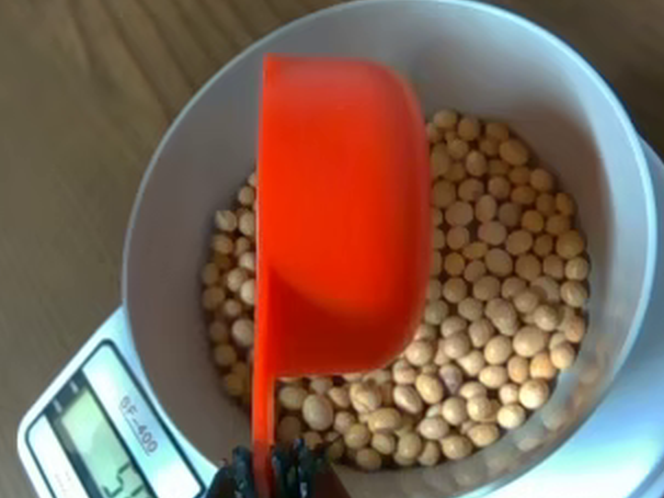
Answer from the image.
[request] Give the depth of the point at (520, 123) relative to the camera. In m, please.
[reply] Roughly 0.184 m
[request] Need depth of the red scoop @ (342, 207) from the camera. In m, please.
[reply] Roughly 0.120 m
[request] Can you tell how far the point at (470, 23) is from the camera in m?
[reply] Roughly 0.167 m
[request] Along the viewing direction, how far away is the point at (264, 3) in m?
[reply] Roughly 0.296 m
[request] How far is the point at (150, 477) from me, looking through this camera in m?
[reply] Roughly 0.228 m
